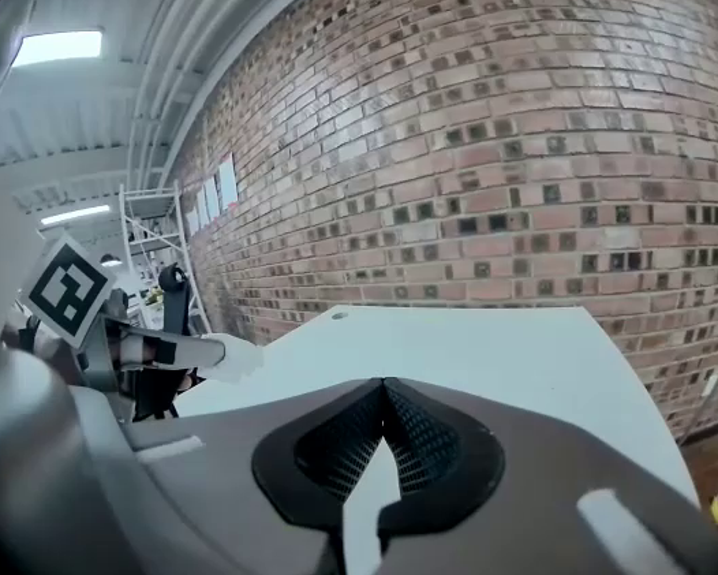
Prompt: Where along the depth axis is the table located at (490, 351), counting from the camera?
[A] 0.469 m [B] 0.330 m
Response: B

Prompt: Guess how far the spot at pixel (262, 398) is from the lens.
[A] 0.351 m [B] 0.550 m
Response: A

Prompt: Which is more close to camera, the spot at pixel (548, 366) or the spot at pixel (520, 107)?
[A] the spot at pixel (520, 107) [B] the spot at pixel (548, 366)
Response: B

